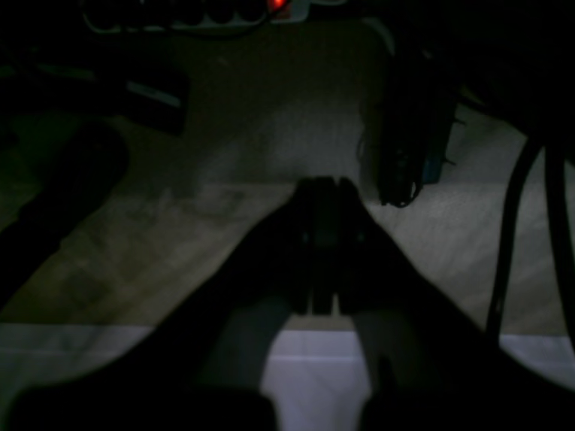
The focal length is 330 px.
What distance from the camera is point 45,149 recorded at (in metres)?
0.720

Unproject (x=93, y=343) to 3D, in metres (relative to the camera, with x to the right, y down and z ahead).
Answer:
(-0.612, 0.407, 1.085)

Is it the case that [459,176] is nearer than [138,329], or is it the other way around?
[459,176]

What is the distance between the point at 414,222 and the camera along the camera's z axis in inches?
28.91

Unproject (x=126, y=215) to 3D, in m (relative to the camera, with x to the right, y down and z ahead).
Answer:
(-0.383, 0.000, 0.822)

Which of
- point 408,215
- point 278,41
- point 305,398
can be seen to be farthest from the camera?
point 305,398

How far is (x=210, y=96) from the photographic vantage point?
61.2 centimetres

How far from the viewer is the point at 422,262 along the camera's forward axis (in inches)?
31.89

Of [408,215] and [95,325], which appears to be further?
[95,325]

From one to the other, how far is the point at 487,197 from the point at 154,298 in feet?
3.129

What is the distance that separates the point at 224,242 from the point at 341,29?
0.549 meters

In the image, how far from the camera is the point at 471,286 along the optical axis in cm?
84.4

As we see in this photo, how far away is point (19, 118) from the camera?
68.0 centimetres

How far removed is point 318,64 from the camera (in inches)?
21.76

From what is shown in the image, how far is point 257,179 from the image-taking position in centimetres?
71.2

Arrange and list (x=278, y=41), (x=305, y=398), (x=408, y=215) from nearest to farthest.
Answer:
(x=278, y=41) → (x=408, y=215) → (x=305, y=398)

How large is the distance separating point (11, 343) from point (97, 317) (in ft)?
0.856

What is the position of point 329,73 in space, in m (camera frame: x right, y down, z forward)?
(0.073, -0.245, 0.558)

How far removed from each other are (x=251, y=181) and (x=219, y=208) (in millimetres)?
114

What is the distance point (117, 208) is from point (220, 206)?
0.818ft

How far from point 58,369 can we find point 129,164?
0.750m

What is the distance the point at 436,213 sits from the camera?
710 mm

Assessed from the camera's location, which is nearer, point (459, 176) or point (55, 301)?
point (459, 176)
